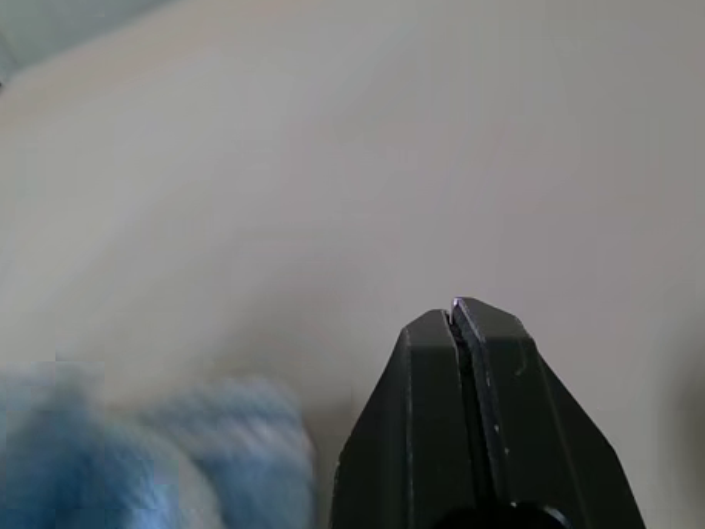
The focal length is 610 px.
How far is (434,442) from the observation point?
0.204 feet

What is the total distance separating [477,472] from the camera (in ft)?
0.200

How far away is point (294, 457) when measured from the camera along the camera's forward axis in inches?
4.93

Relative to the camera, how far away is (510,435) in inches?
2.42

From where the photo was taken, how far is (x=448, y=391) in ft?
0.224

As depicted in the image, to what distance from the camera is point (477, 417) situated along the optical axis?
67 millimetres

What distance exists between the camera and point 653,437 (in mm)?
115

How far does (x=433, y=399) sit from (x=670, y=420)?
2.93 inches

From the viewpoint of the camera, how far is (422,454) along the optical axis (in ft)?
0.199

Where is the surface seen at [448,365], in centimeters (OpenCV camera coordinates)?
(1.2, 1.2, 7.2)

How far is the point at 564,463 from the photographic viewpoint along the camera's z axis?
60 mm

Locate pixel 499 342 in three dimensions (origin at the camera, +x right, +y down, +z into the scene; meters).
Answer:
(0.018, 0.010, 0.074)

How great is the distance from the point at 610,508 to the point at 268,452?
0.081m

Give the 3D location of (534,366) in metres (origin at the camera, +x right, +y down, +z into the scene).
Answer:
(0.022, 0.012, 0.070)
